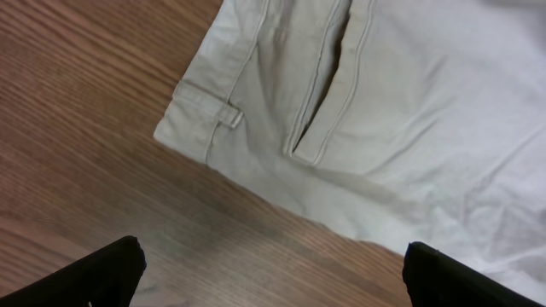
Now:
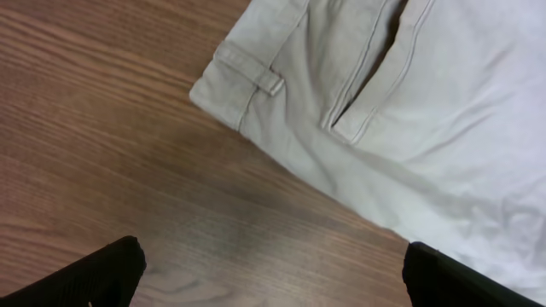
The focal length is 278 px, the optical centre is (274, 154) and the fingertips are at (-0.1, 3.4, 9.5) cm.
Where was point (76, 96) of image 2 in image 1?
[65, 77]
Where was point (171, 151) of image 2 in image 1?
[154, 150]
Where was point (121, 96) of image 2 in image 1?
[114, 86]
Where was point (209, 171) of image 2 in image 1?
[189, 178]
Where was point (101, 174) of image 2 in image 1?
[76, 161]
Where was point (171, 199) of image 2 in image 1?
[143, 199]
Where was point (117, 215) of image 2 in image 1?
[85, 206]
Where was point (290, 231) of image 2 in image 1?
[258, 249]
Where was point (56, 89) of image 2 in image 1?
[45, 66]
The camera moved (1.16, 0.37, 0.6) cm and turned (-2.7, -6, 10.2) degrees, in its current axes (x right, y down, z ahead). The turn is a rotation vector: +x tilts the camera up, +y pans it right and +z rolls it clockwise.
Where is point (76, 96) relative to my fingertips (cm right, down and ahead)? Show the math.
In image 1: (65, 77)
Lens distortion: small
Without the rotation = (65, 77) rotated by (2.7, 6, -10.2) degrees = (95, 102)
Parallax in x = 95 − 76 = 19 px
Pixels from centre = 95 − 274 = -179 px
Depth = (focal length × move right − pixels from centre × move ahead) ÷ parallax = (278 × 1.16 − (-179) × 0.6) ÷ 19 = (322.48 − (-107.4)) ÷ 19 = 429.88 ÷ 19 = 22.6 cm
Right of the camera ≈ -16.3 cm
Down from the camera ≈ -4.7 cm
From the fingertips = (right, down, depth) − fingertips = (-16.3, -4.7, 22.6) − (-0.1, 3.4, 9.5) = (-16.2, -8.1, 13.1) cm
Would closing now pinch that exact spot? no
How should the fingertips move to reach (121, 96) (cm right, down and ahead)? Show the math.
In image 1: (114, 86)
Lens distortion: small
Without the rotation = (114, 86) rotated by (2.7, 6, -10.2) degrees = (139, 102)
Parallax in x = 139 − 121 = 18 px
Pixels from centre = 139 − 274 = -135 px
Depth = (focal length × move right − pixels from centre × move ahead) ÷ parallax = (278 × 1.16 − (-135) × 0.6) ÷ 18 = (322.48 − (-81)) ÷ 18 = 403.48 ÷ 18 = 22.4 cm
Right of the camera = (x − centre x) × depth ÷ focal length = (121 − 274) × 22.4 ÷ 278 = -12.3 cm
Down from the camera = (y − centre y) × depth ÷ focal length = (96 − 154) × 22.4 ÷ 278 = -4.7 cm
From the fingertips = (right, down, depth) − fingertips = (-12.3, -4.7, 22.4) − (-0.1, 3.4, 9.5) = (-12.2, -8.1, 12.9) cm
Would closing now pinch that exact spot? no
